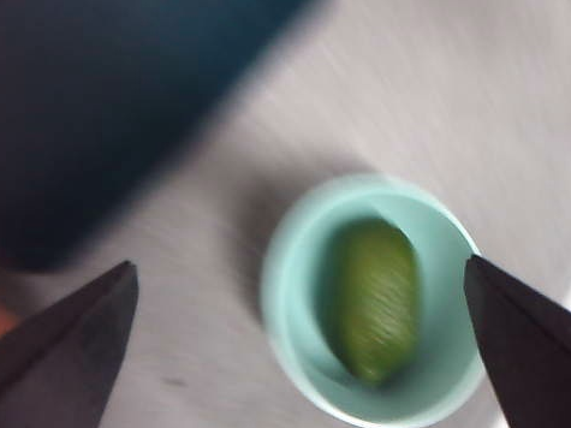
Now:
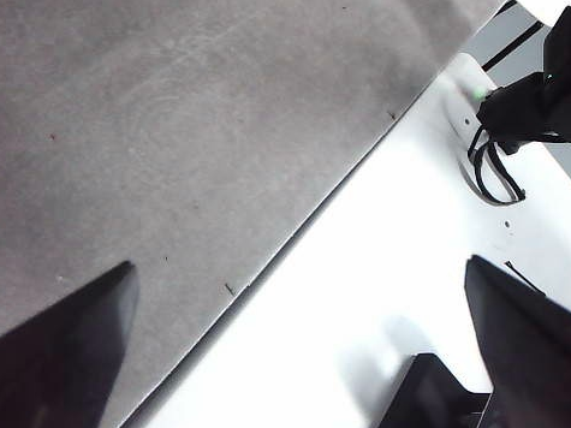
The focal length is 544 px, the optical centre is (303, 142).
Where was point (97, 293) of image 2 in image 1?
on the gripper
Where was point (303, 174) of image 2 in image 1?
hidden
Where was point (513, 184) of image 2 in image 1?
out of view
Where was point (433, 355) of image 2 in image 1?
out of view
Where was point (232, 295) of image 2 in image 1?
out of view
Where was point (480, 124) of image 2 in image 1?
out of view
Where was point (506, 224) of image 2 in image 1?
out of view
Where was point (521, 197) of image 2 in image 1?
out of view
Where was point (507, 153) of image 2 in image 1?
out of view
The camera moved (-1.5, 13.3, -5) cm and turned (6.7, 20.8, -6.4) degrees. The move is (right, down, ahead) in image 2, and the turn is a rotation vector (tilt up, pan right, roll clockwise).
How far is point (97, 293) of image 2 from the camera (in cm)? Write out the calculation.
Match in image 1: it moves with the camera, so can't triangulate
Estimated depth ~ 10.4 cm
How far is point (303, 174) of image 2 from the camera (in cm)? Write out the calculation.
Match in image 1: hidden, so can't triangulate
Estimated depth ~ 41.1 cm
